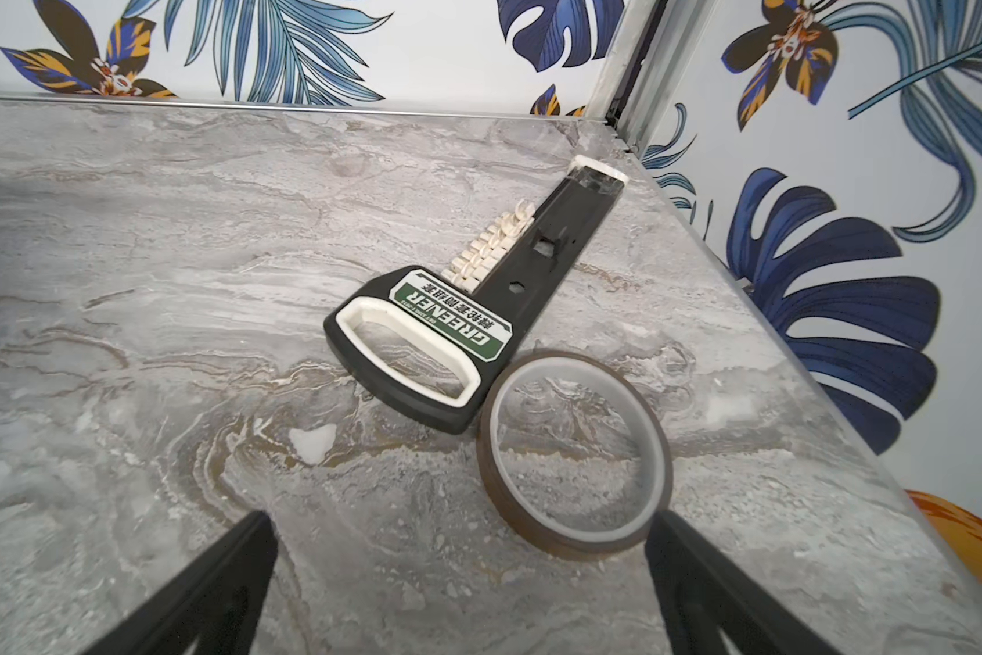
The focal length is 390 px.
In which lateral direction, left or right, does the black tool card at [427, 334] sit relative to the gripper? Left for the black tool card at [427, 334].
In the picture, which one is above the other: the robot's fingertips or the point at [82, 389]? The point at [82, 389] appears above the robot's fingertips in the picture.
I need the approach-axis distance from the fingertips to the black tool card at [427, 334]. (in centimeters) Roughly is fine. Something like 12 cm.
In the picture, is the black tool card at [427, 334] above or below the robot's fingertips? In the picture, the black tool card at [427, 334] is above the robot's fingertips.
